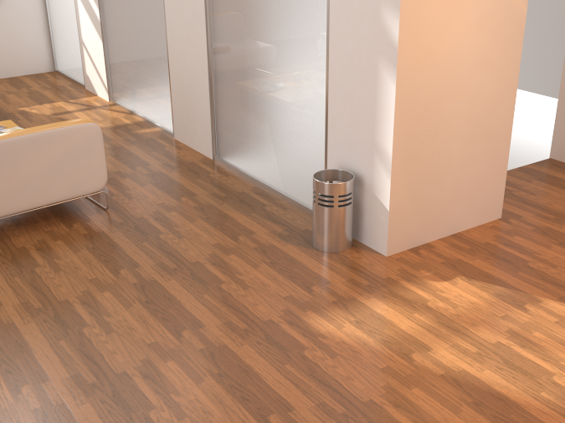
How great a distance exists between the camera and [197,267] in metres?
4.34

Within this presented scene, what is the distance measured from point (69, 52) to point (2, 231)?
4256mm

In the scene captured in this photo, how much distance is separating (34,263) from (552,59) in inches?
224

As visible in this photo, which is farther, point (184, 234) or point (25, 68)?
point (25, 68)

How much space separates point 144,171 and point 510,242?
2831 mm

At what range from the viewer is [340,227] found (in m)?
4.43

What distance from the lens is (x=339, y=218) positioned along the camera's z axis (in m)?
4.41

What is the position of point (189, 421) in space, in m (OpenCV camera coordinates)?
(-0.39, 0.88, 3.06)

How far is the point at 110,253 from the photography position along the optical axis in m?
4.52

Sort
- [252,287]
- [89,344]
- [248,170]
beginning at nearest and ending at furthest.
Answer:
[89,344] < [252,287] < [248,170]

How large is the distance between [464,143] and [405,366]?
1.66 m

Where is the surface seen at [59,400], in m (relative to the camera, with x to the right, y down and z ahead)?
(-0.97, 0.82, 3.20)

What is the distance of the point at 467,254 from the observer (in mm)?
4459

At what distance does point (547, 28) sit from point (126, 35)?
4.23 m

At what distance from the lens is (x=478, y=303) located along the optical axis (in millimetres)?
3926

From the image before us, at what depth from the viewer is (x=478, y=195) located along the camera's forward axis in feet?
15.5

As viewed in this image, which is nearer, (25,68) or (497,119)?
(497,119)

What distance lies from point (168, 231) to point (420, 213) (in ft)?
5.28

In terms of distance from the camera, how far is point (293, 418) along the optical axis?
3.08 metres

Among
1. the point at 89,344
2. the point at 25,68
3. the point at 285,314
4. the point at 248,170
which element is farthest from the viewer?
the point at 25,68

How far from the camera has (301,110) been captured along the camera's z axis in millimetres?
4876

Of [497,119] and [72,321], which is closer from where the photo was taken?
[72,321]

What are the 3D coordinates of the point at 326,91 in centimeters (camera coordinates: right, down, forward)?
(27, -74, 459)
